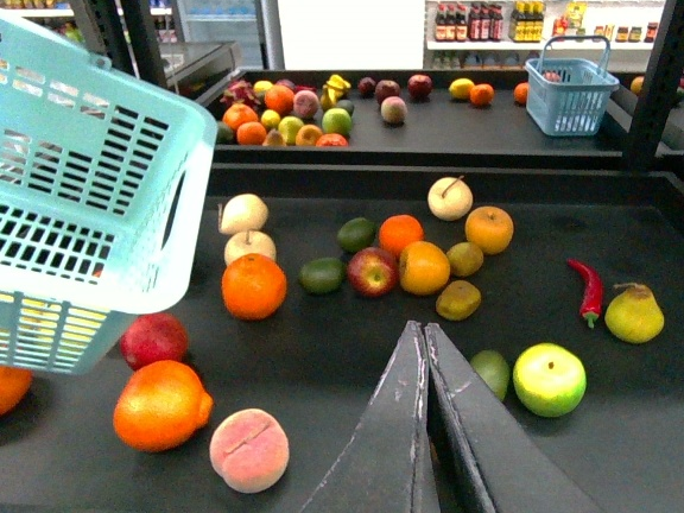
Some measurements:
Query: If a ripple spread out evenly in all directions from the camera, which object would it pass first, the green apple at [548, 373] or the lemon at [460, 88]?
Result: the green apple
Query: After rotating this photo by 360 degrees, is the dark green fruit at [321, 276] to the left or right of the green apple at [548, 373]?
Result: left
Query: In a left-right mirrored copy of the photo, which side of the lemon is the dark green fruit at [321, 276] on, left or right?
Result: right
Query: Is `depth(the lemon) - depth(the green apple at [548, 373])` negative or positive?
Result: positive
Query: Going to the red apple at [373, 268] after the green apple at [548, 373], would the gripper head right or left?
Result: left
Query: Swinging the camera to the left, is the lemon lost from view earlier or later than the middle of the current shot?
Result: earlier
